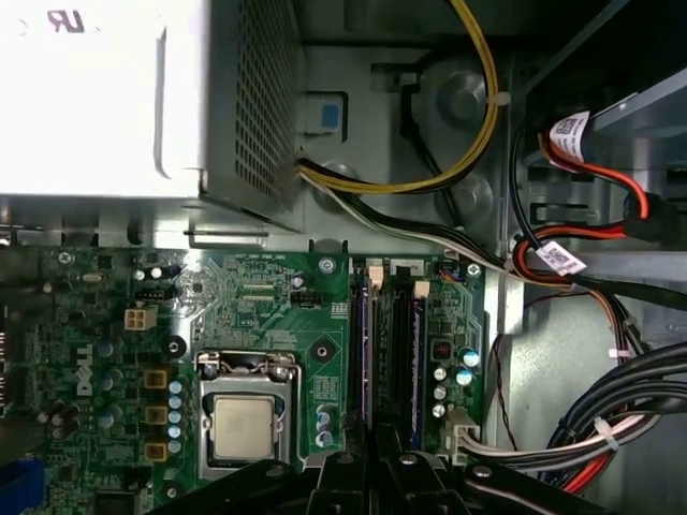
Input: Tell which is farther away: the spot at (587, 480) or the spot at (49, 90).
Output: the spot at (587, 480)
Input: Compute the depth of the spot at (551, 458) in camera coordinates. Give it in cm.
Output: 16.2 cm
Input: Find the distance between the spot at (440, 487) and the camera. Give it in cm.
Output: 9.0 cm
